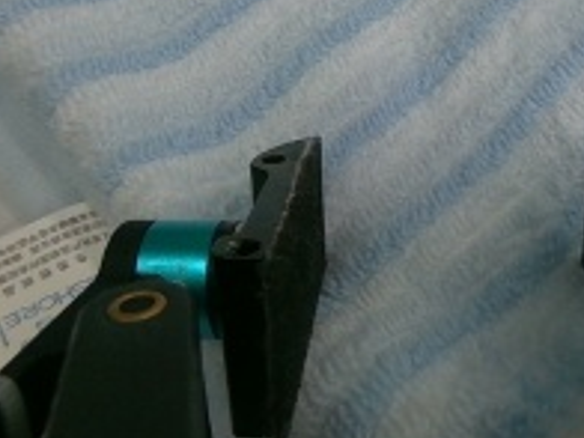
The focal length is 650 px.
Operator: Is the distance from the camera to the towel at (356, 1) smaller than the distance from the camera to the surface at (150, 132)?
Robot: nope
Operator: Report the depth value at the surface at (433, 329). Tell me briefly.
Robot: About 3.7 inches.
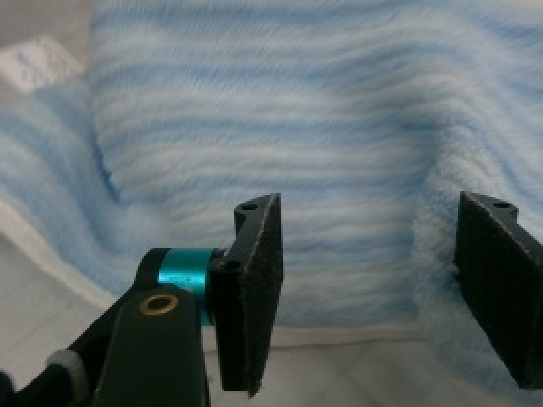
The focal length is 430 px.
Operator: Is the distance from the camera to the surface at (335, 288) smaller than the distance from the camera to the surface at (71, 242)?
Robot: yep
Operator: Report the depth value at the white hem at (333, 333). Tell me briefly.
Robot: About 4.2 inches.
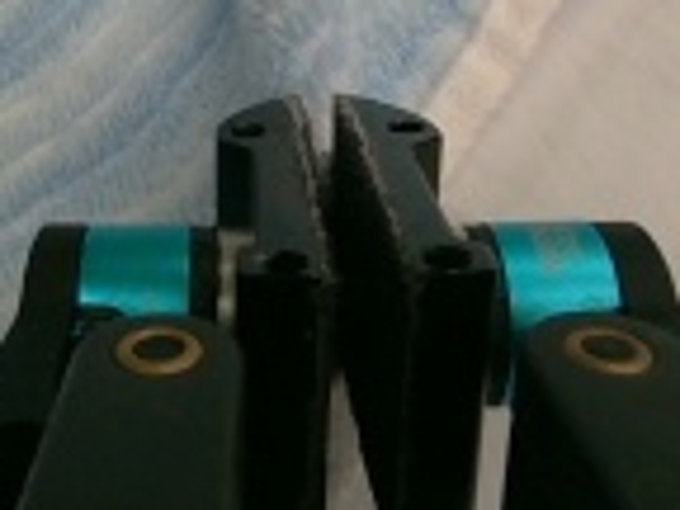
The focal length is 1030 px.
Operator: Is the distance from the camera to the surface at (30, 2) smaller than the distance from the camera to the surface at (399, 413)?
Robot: nope
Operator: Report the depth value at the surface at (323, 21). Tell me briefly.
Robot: About 4.4 inches.
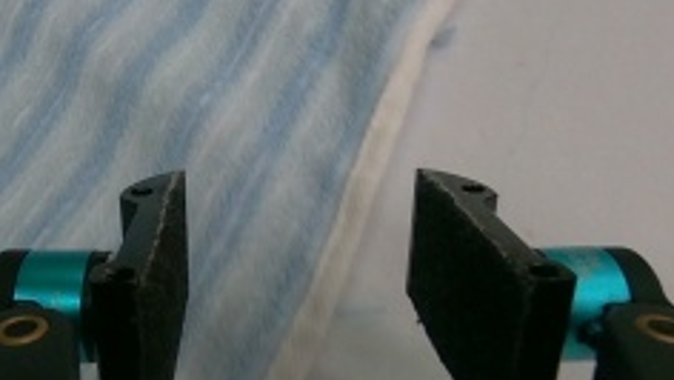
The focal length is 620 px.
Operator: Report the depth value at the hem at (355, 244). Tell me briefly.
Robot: About 5.5 inches.
